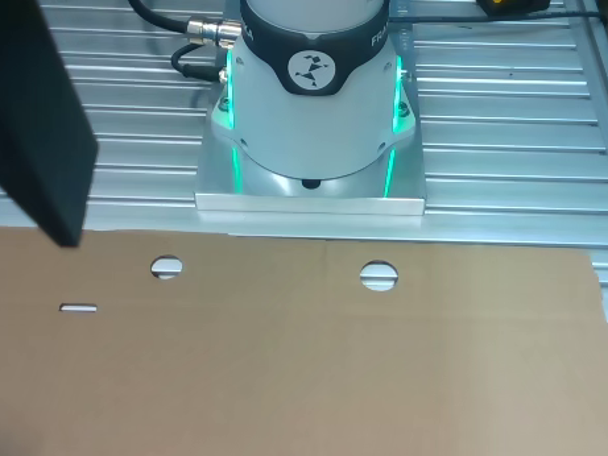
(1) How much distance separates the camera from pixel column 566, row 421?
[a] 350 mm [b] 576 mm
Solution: [b] 576 mm
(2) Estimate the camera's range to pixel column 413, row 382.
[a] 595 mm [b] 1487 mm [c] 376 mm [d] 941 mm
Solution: [a] 595 mm
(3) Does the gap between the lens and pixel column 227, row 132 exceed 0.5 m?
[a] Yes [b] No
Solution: [a] Yes
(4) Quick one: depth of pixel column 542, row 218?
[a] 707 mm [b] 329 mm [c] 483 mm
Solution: [a] 707 mm
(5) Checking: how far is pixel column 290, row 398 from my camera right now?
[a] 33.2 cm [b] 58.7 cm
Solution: [b] 58.7 cm
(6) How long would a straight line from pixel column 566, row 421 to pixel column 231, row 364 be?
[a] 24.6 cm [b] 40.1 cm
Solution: [a] 24.6 cm
